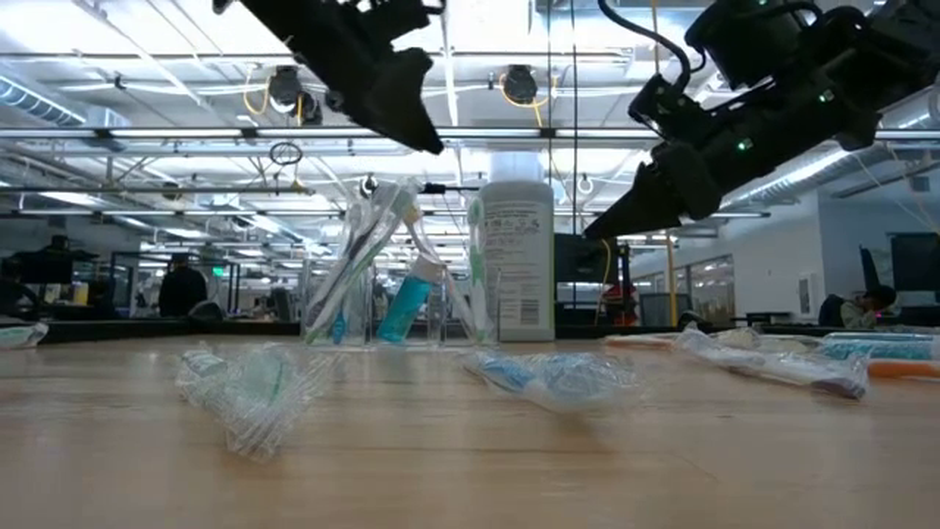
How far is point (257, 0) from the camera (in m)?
0.36
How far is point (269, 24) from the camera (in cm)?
37.7
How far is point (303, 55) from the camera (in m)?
0.38
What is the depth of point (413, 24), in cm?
41.1
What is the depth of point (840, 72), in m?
0.37
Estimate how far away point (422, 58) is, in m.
0.35
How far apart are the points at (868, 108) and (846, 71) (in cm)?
3.6
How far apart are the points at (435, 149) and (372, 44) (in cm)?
10.3
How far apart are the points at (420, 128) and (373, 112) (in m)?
0.08
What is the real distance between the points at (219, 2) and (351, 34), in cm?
9.6
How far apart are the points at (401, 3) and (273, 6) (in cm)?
10.2
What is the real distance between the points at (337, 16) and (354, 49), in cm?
2.6
